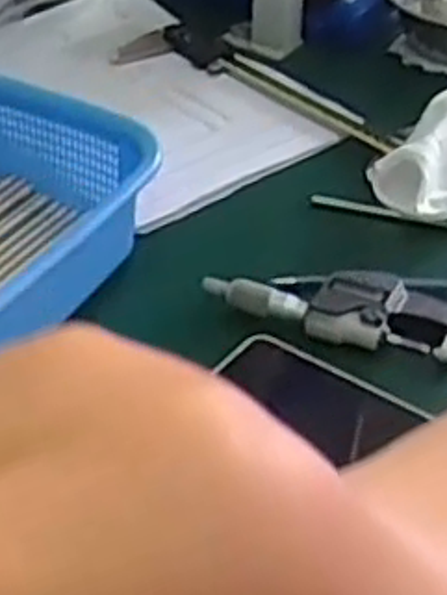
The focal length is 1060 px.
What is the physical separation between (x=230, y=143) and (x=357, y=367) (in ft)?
0.738

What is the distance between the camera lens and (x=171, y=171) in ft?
2.350

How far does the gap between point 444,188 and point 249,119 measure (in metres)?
0.160

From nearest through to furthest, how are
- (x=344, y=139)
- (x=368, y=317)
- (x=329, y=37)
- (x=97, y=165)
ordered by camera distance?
(x=368, y=317) < (x=97, y=165) < (x=344, y=139) < (x=329, y=37)

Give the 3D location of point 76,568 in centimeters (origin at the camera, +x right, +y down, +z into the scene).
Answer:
(-1.1, 2.0, 7.9)

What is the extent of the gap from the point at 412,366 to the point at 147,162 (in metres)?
0.190

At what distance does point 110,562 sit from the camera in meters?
0.080

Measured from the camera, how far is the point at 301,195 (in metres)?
0.701

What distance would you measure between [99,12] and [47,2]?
4.5 cm

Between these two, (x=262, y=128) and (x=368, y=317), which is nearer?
(x=368, y=317)

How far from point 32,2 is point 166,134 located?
20.9 cm

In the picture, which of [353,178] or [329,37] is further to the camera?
[329,37]

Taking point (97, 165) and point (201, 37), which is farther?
point (201, 37)

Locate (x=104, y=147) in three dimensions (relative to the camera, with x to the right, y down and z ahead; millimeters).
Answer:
(-72, -90, 655)

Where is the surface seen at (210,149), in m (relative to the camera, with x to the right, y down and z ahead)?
(-0.009, -0.100, 0.734)

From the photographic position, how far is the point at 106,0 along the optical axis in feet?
2.897

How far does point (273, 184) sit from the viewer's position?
0.708m

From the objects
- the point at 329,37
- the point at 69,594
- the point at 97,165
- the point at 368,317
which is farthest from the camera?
the point at 329,37

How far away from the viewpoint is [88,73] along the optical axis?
80.9cm

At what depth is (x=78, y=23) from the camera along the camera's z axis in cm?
86.0

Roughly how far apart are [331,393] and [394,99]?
1.302ft

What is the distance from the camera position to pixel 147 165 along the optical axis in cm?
61.6

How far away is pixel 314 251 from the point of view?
2.198 ft
